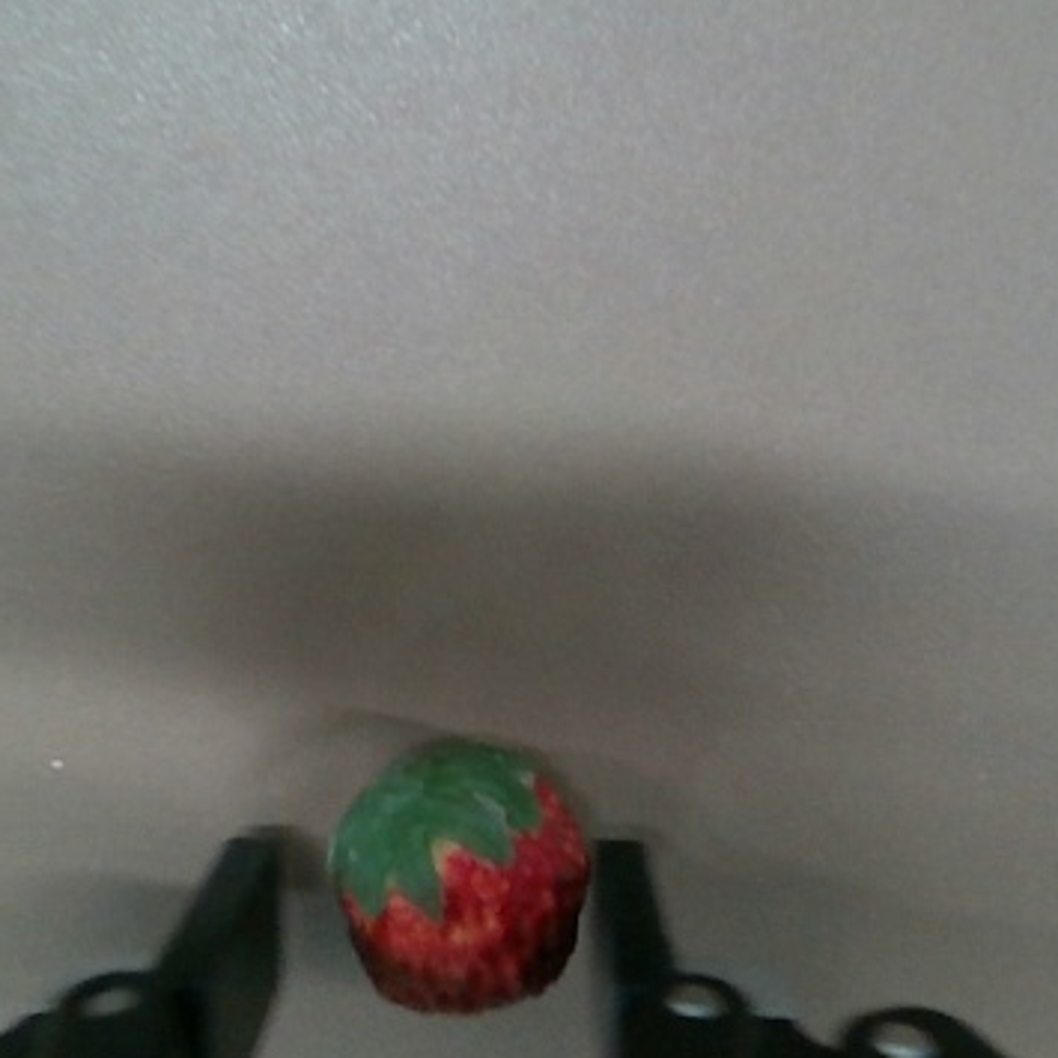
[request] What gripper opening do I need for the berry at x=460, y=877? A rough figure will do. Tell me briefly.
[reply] Width-wise, the berry at x=460, y=877 comes in at 3 centimeters.
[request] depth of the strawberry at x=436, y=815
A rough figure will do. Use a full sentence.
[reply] The camera's distance to the strawberry at x=436, y=815 comes out to 14 centimeters.
